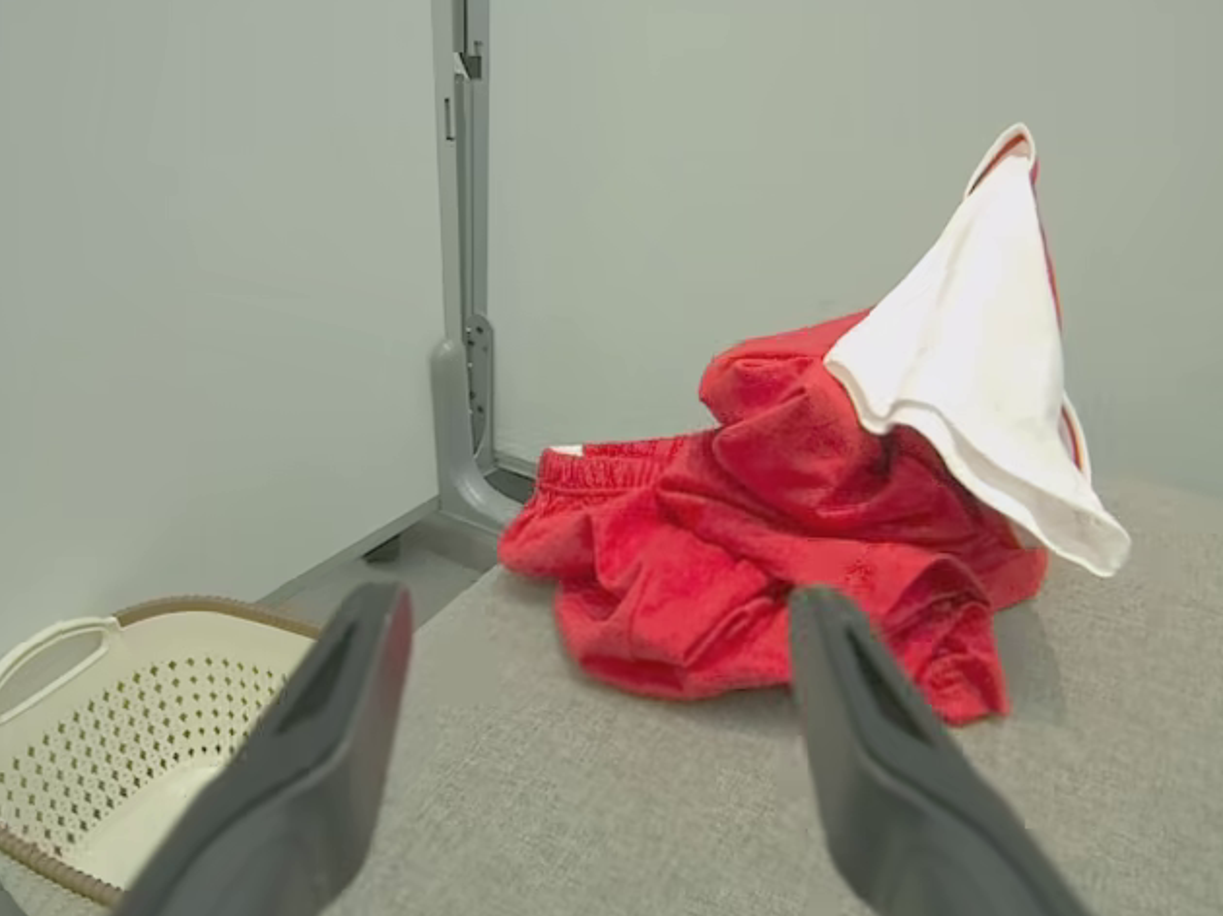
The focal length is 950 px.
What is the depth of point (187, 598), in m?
0.704
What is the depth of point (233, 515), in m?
0.771
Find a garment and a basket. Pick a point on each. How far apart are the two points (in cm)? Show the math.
Garment: at (942, 365), depth ≈ 28.6 cm
Basket: at (70, 767), depth ≈ 67.7 cm
Offset in the image plane ≈ 50.8 cm
Depth offset = 67.7 - 28.6 = 39.1 cm
Distance = sqrt(offset in the image plane^2 + depth offset^2) = sqrt(50.8^2 + 39.1^2) = 64.1 cm
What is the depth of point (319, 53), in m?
0.696
